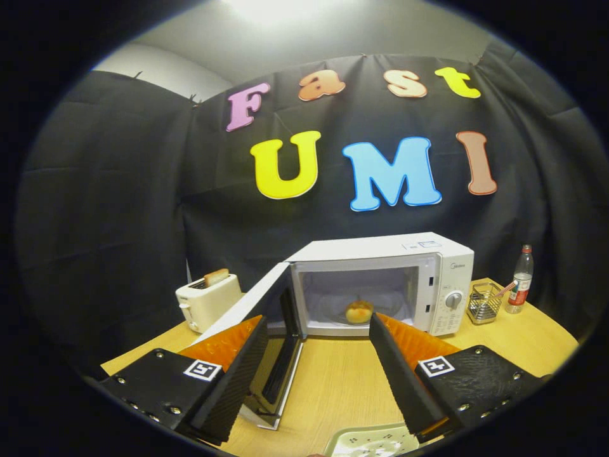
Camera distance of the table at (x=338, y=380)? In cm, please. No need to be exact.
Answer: About 28 cm
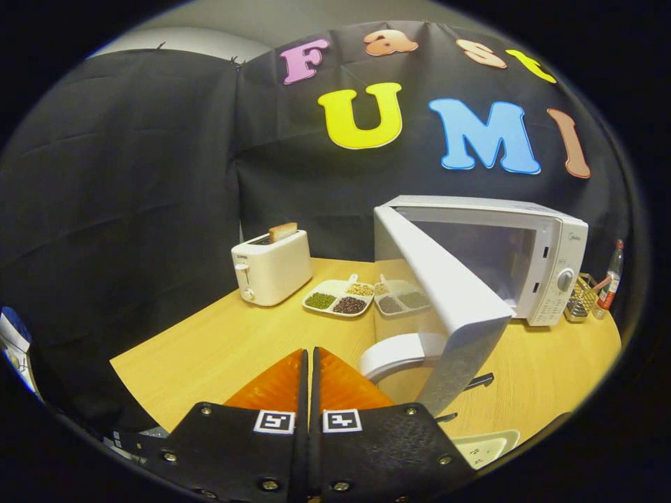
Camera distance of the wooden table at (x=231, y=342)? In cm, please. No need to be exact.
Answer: About 39 cm
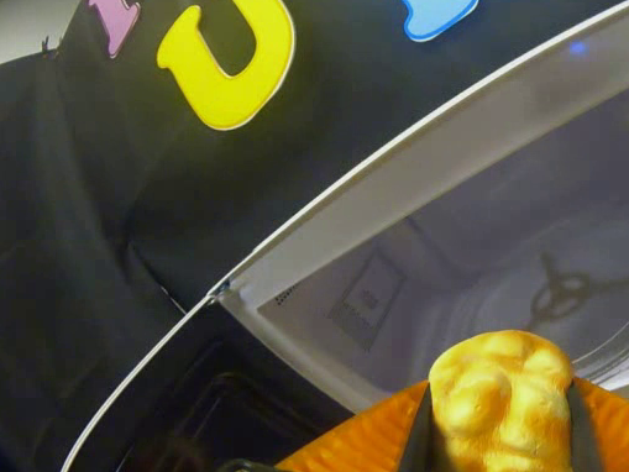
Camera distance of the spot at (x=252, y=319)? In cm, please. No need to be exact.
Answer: About 24 cm
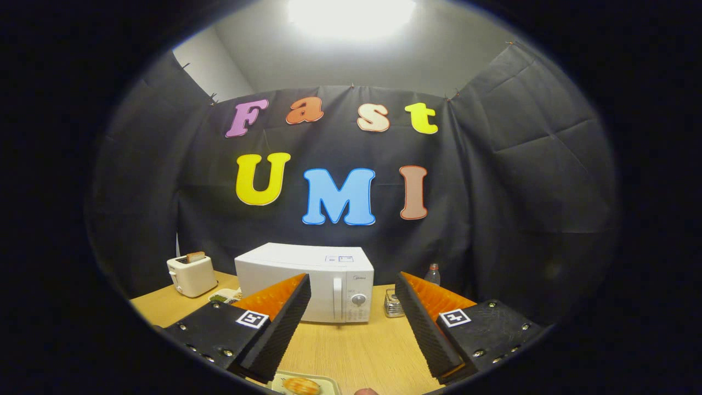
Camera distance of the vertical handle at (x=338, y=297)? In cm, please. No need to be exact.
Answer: About 40 cm
